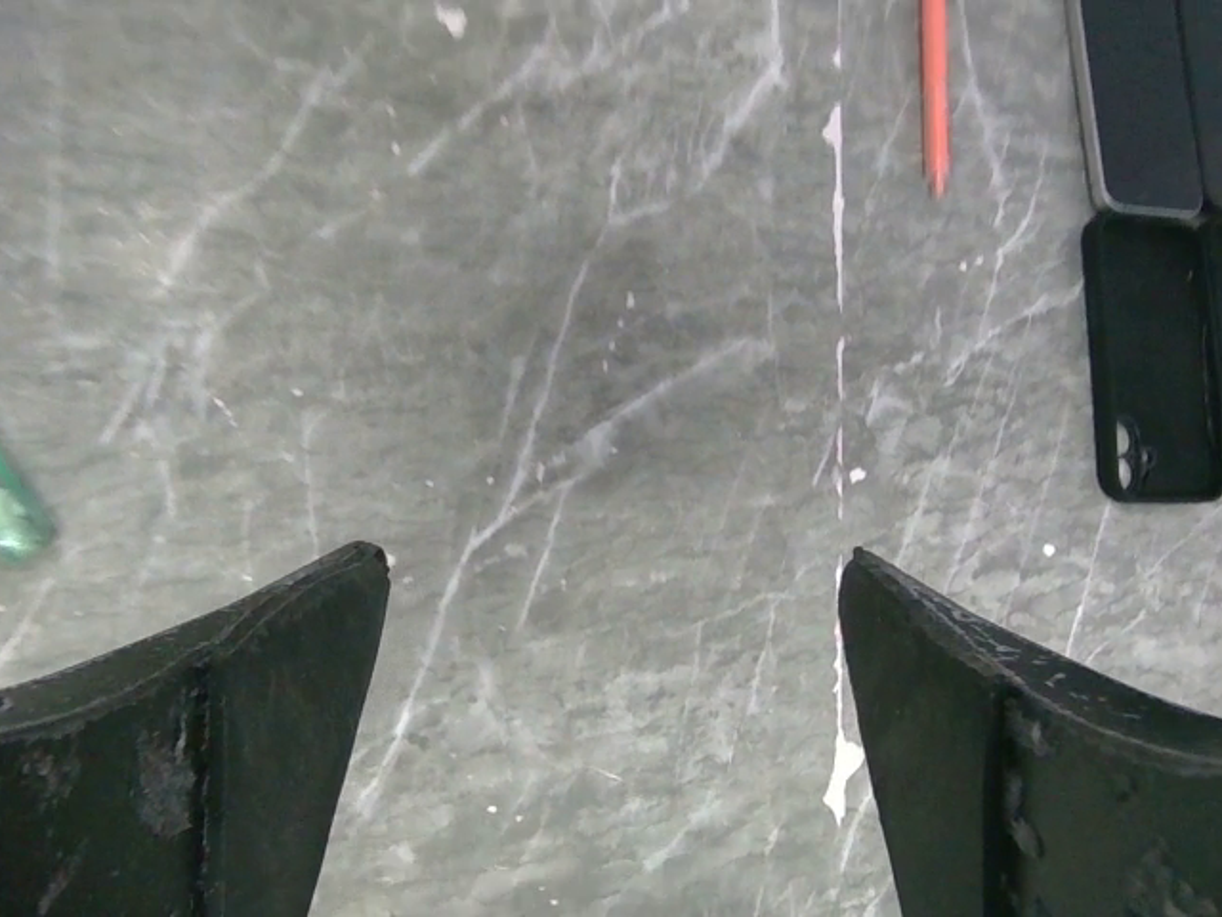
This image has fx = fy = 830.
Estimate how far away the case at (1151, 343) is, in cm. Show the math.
Physical span ≈ 15.2 cm
Edges: (1143, 217), (1162, 501)
Span in the image = √((1162 − 1143)² + (501 − 217)²) = 285 px
Distance = focal length × physical span / span in the image = 830 × 15.2 / 285 = 44.3 cm
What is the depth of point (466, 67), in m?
0.338
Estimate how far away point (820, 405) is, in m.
0.373
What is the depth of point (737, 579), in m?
0.353
